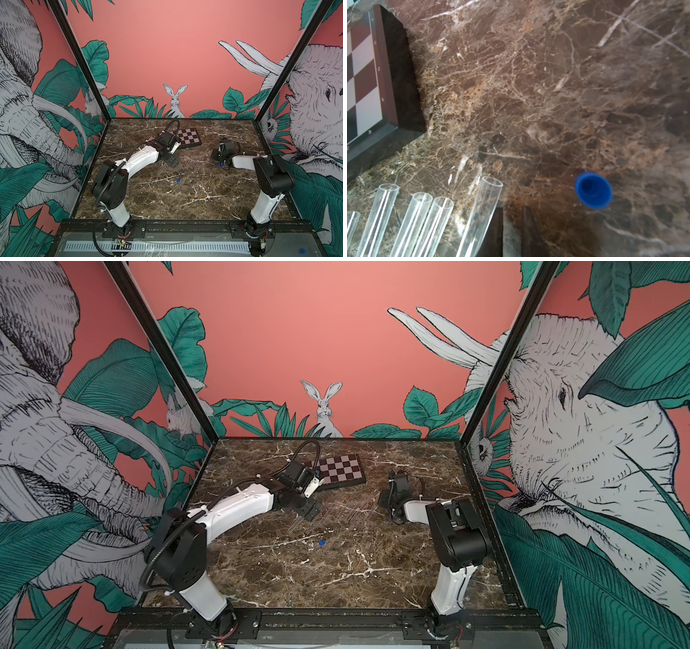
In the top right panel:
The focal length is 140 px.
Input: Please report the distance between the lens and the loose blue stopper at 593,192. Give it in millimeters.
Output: I'd estimate 79 millimeters.
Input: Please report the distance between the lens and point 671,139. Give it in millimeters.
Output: I'd estimate 85 millimeters.
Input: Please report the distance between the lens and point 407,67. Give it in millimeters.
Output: I'd estimate 147 millimeters.
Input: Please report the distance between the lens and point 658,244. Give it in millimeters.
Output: I'd estimate 78 millimeters.
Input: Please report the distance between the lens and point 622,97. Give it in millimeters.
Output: I'd estimate 95 millimeters.
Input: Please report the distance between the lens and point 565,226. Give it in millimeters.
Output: I'd estimate 90 millimeters.
